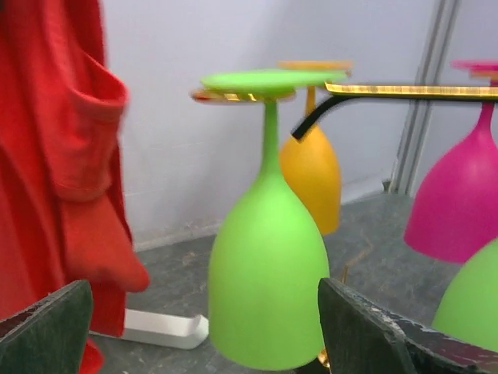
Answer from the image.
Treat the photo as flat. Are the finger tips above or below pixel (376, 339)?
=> above
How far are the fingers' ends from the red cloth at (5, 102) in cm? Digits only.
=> 14.3
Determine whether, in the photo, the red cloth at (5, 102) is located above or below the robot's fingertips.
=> above
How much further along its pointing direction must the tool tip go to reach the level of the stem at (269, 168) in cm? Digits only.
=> 9.1
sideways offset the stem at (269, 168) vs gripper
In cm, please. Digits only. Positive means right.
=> 3.7
